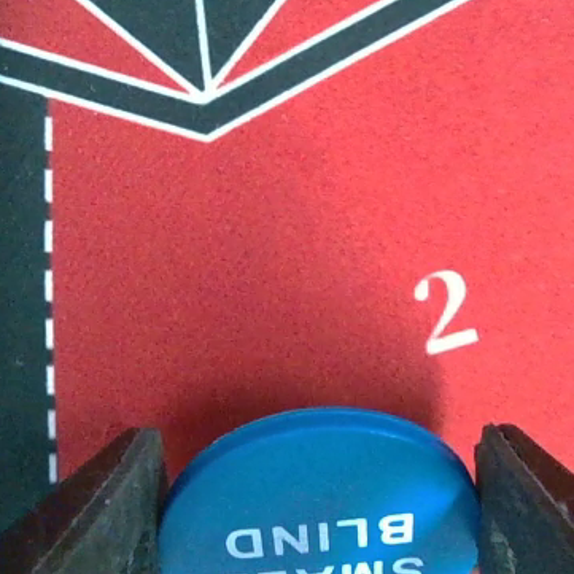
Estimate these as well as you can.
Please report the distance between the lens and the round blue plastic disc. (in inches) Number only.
3.5
